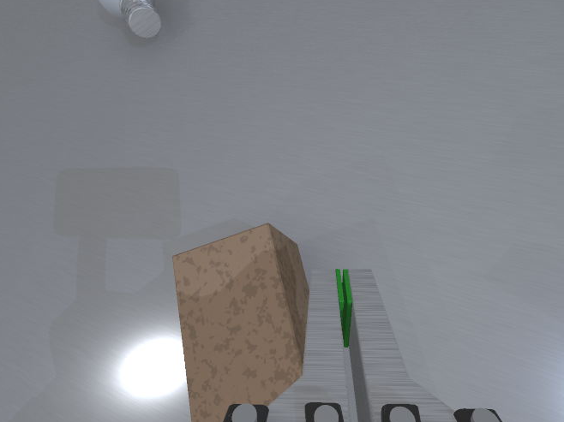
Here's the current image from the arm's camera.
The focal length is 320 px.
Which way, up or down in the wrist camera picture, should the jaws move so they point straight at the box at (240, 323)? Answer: down
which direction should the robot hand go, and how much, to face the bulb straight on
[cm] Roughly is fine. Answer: left by 15 centimetres / up by 10 centimetres
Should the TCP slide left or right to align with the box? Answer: left
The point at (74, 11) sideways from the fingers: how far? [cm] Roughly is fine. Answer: left by 26 centimetres
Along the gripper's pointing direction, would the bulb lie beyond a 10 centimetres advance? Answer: yes
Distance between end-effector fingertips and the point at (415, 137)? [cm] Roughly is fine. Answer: about 13 centimetres
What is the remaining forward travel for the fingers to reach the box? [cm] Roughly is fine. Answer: about 2 centimetres
